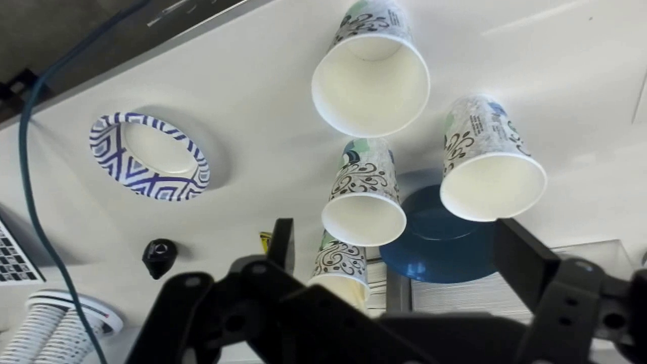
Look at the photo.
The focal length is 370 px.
- Estimate how far from the lens the spot at pixel <330, 212> is. Use mm.
- Around 405 mm.
- Where in the image do you see the patterned paper plate, and how far from the camera (in mm)? If it isn't there, say can't see it.
- <152, 156>, 539 mm
